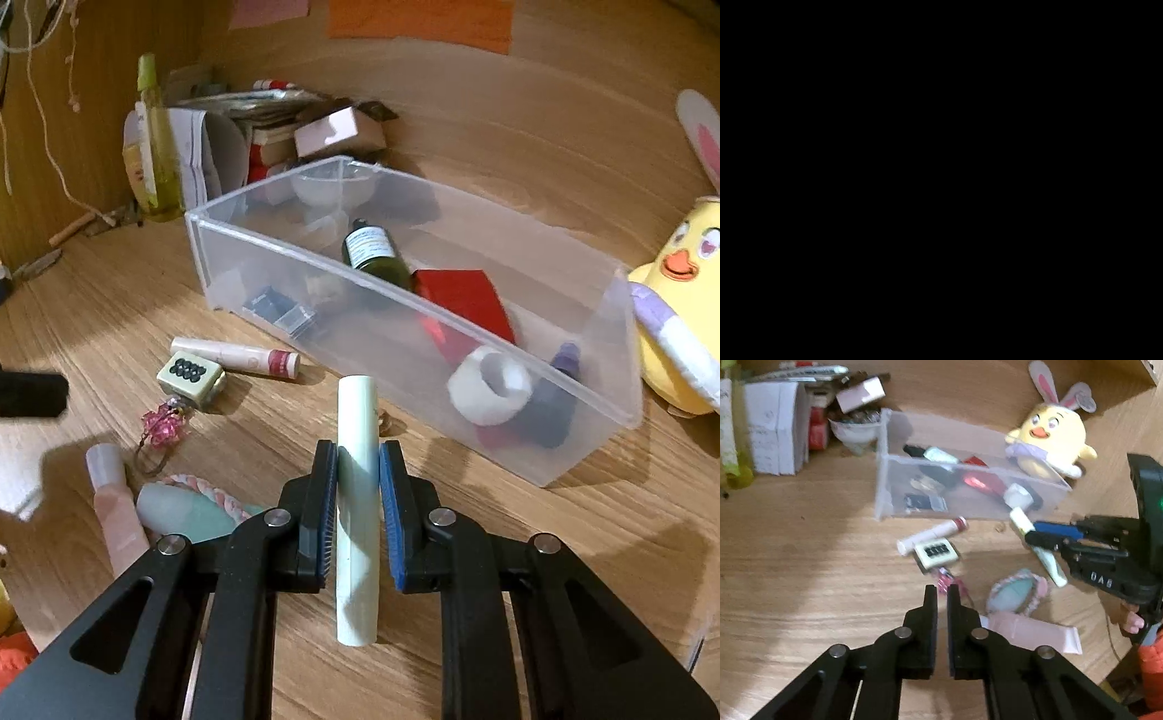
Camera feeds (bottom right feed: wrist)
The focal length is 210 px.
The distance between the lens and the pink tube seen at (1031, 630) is 6.3 in.
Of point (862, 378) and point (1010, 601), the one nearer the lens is point (1010, 601).
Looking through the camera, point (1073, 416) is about 12.6 in away.
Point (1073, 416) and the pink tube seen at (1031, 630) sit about 16.3 in from each other.
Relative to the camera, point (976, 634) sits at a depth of 3.1 in.
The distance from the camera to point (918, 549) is 7.6 in.
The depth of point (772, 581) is 5.6 in.
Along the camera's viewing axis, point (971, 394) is 14.3 in out.
